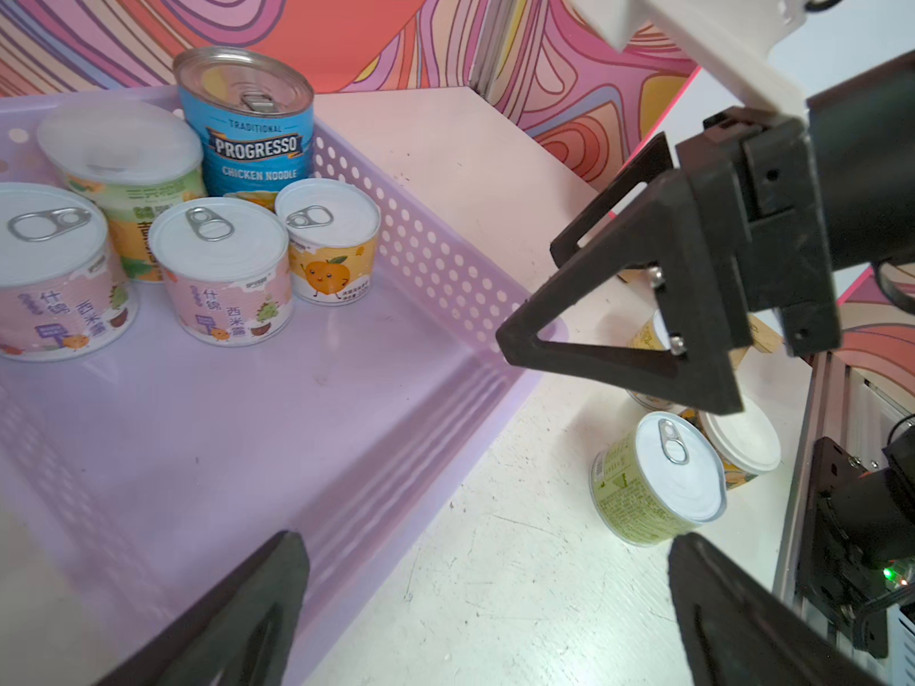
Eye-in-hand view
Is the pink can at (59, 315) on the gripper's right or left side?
left

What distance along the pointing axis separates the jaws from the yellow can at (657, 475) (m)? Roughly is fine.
0.13 metres

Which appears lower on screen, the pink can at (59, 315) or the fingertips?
the fingertips

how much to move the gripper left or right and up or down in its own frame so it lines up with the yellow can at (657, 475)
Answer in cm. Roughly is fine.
right: 11 centimetres; down: 10 centimetres

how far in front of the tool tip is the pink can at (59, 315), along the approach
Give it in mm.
129 millimetres

